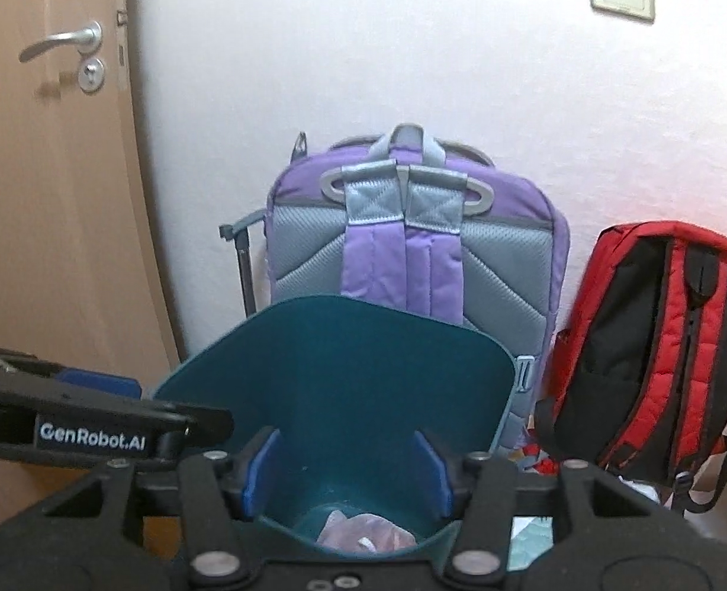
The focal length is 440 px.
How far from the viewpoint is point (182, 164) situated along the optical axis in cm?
68.0

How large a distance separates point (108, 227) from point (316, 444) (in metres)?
0.51

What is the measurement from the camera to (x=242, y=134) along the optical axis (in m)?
0.62

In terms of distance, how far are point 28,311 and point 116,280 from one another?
0.958ft

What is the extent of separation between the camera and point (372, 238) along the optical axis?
1.271 ft

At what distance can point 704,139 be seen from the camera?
1.336 feet

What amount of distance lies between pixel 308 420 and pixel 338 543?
0.13 metres

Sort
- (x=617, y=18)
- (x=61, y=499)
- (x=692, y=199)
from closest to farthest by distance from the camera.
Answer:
(x=61, y=499), (x=617, y=18), (x=692, y=199)

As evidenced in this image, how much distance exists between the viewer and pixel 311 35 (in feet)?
1.73

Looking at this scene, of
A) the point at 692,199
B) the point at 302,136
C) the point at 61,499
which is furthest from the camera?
the point at 302,136

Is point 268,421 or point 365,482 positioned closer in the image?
point 268,421

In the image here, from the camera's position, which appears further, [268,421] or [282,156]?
[282,156]

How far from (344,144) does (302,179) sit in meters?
0.19

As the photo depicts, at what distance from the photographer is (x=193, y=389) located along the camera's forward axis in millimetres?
313

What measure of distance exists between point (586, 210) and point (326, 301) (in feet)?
1.18

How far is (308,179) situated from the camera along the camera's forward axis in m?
0.40

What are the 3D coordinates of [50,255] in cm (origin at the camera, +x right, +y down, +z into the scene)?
(-58.8, -8.9, 68.0)

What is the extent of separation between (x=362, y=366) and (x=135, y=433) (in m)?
0.31

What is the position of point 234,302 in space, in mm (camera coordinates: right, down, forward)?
(-231, 11, 774)

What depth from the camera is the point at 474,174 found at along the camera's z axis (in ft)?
1.17

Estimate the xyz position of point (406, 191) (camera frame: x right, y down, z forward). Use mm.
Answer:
(37, -89, 371)

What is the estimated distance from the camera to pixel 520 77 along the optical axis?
1.546 feet

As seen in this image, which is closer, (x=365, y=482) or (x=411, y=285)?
(x=411, y=285)
